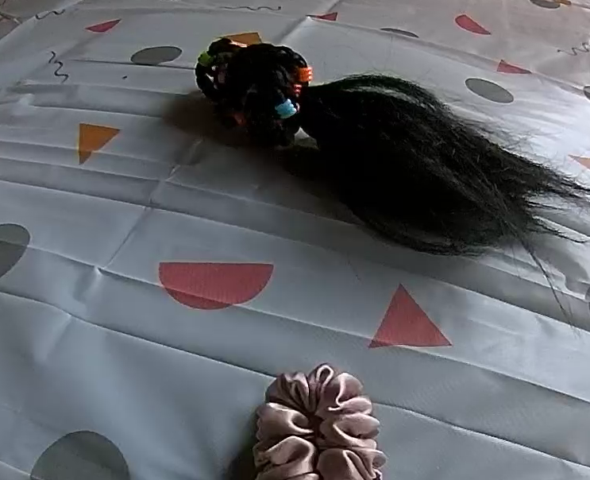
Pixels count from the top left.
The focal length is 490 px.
From the camera, how far is pixel [345, 365]? Answer in a sentence.
In this image, the depth of pixel [345, 365] is roughly 142 millimetres.

Nearer to camera: pixel [186, 479], or pixel [157, 207]? Answer in a sentence.
Comparing pixel [186, 479] with pixel [157, 207], the nearer to the camera is pixel [186, 479].

How much distance separates the camera from pixel [315, 245]? Answer in a sentence.
The range from the camera to pixel [315, 245] is 175 millimetres.

what is distance of pixel [43, 226] to the camera
Answer in a sentence.
The picture puts pixel [43, 226] at a depth of 178 millimetres.

Can you tell how far pixel [361, 321] is from the camera? Answer in a sentence.
By my estimate, pixel [361, 321] is 153 millimetres from the camera.

Where along the depth axis is pixel [483, 425], counting from the camera? Answer in a sentence.
Pixel [483, 425] appears at a camera distance of 129 millimetres.

Distance, pixel [157, 207] to pixel [315, 245]? Answer in a sentence.
The estimated distance from pixel [315, 245] to pixel [157, 207] is 63 millimetres.

